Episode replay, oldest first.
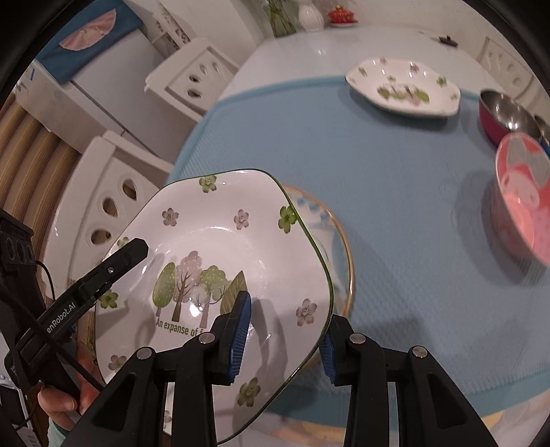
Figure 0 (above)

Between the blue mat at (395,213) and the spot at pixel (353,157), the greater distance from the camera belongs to the spot at pixel (353,157).
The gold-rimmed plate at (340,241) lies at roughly 0.192 m from the camera.
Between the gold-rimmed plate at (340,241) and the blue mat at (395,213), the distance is 0.062 m.
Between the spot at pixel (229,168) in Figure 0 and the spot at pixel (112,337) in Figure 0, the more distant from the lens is the spot at pixel (229,168) in Figure 0.
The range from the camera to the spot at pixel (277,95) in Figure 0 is 0.309 m.
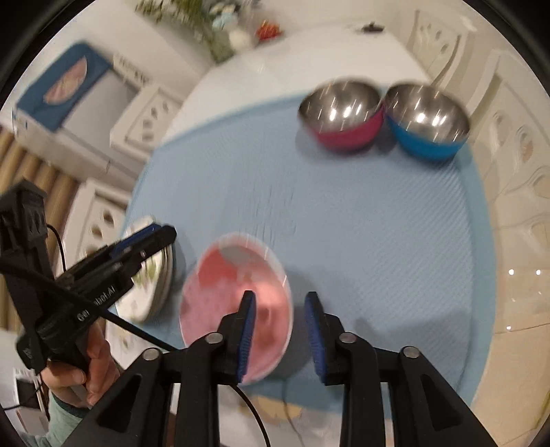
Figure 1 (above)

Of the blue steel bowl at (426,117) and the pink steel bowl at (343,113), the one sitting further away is the pink steel bowl.
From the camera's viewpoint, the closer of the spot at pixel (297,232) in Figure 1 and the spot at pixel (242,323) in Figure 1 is the spot at pixel (242,323) in Figure 1.
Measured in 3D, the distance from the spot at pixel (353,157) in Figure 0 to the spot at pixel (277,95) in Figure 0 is 0.207 m.
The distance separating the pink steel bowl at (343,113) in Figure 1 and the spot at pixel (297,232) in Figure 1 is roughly 0.181 m.
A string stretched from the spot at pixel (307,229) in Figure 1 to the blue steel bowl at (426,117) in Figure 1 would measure 0.224 m.
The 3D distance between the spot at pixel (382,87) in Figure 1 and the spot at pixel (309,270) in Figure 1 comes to 0.326 m.
